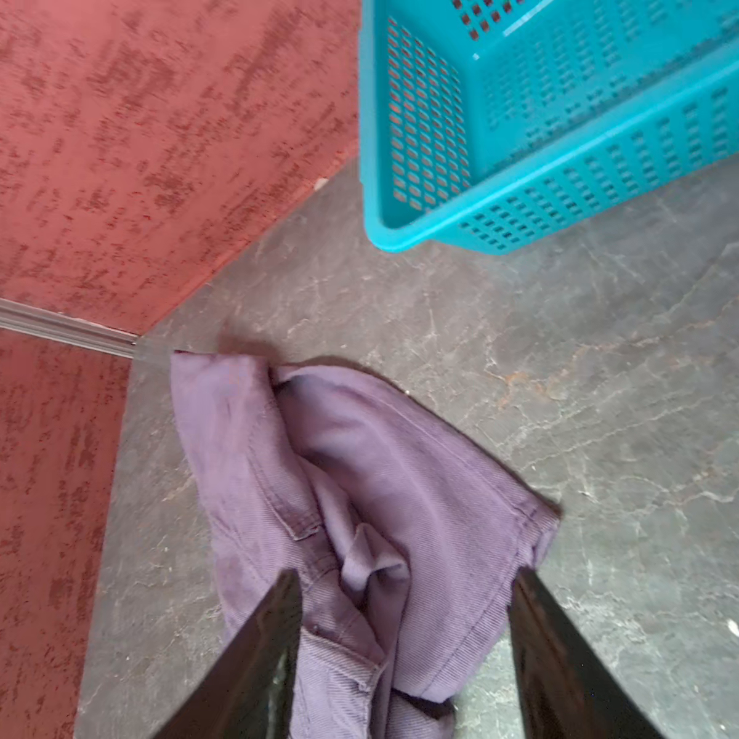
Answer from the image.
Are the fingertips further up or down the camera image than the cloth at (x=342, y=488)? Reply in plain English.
In the camera image, the fingertips appear further down.
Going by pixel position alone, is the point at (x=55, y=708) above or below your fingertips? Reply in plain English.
The point at (x=55, y=708) appears below the fingertips in the image.
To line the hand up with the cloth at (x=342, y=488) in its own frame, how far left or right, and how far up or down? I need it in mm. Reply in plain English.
Shift 52 mm left and 166 mm down.
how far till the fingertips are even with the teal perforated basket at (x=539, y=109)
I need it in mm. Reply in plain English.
The teal perforated basket is 313 mm ahead.
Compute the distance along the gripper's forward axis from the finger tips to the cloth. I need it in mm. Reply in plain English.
About 216 mm along the axis.
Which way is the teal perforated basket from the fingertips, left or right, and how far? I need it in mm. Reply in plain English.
It comes to 107 mm right.
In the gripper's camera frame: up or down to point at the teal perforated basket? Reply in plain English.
Nudge it up.
